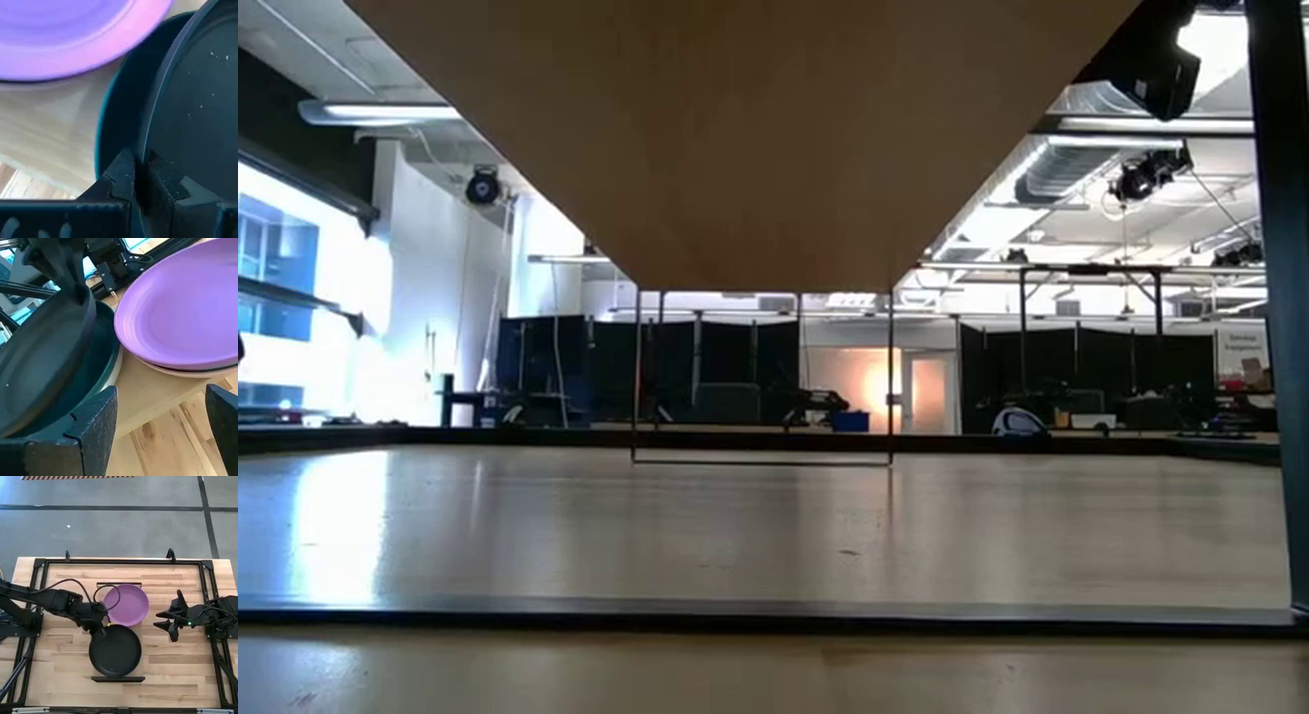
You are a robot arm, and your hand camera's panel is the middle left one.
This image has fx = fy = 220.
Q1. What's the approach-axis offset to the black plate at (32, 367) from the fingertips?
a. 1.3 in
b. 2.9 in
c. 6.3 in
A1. c. 6.3 in

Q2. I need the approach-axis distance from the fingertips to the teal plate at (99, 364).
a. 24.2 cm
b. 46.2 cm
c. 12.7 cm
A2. c. 12.7 cm

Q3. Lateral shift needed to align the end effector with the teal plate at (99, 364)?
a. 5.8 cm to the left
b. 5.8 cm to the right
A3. a. 5.8 cm to the left

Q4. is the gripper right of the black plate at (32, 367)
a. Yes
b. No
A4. a. Yes

